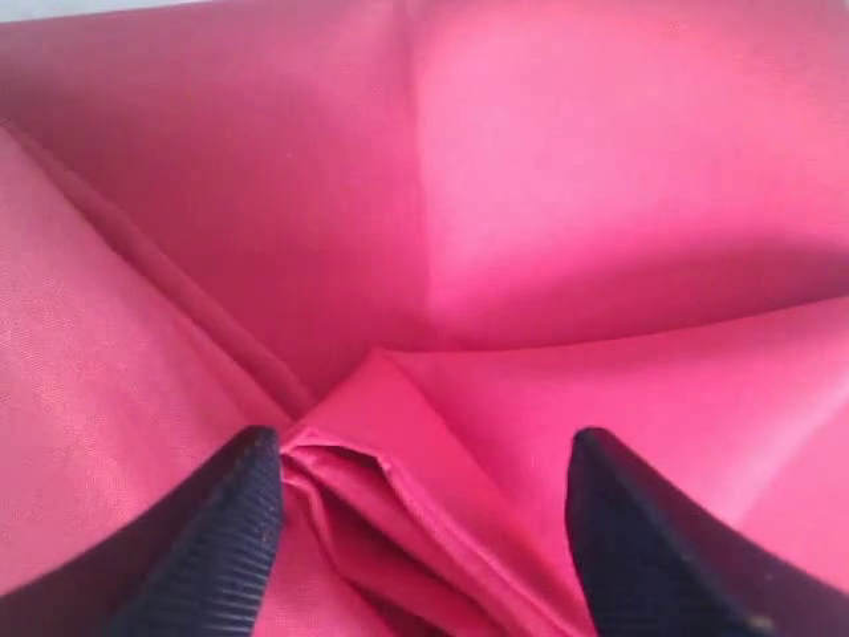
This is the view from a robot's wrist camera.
**Quick one: fingertip distance to the red cloth located at 576,205? Report lengths in mm.**
roughly 106 mm

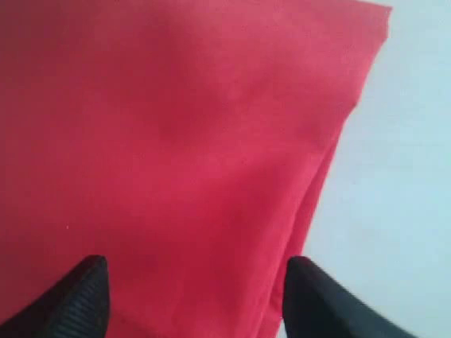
**Quick one: fingertip distance to the red cloth located at 157,135? Report lengths in mm.**
roughly 70 mm

